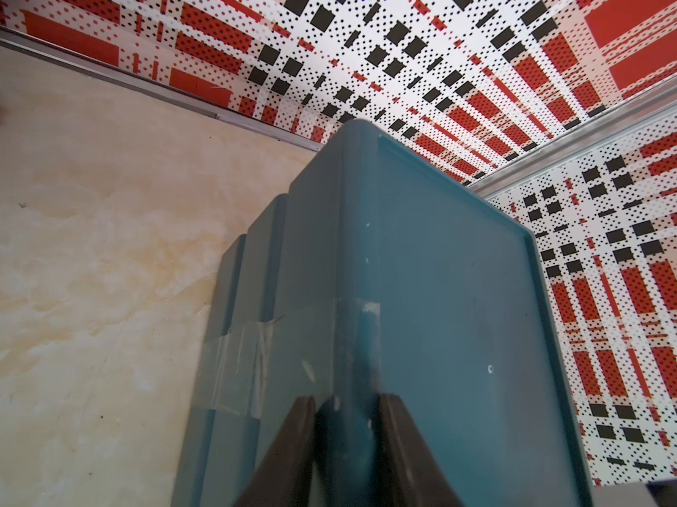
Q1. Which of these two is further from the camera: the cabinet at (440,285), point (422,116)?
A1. point (422,116)

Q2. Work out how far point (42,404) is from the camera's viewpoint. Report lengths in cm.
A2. ~19.8 cm

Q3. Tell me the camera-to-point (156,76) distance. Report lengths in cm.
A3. ~33.0 cm

